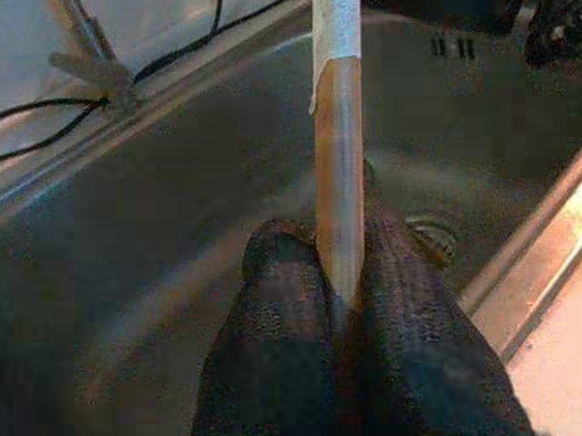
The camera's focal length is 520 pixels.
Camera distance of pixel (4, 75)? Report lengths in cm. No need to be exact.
46 centimetres

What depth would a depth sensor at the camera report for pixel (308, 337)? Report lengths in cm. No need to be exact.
6 centimetres

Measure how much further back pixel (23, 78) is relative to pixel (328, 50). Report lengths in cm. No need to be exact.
39 centimetres

